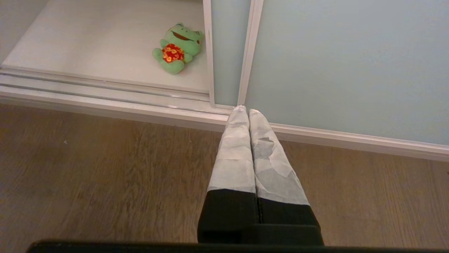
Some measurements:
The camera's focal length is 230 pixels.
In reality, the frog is 161 millimeters wide.
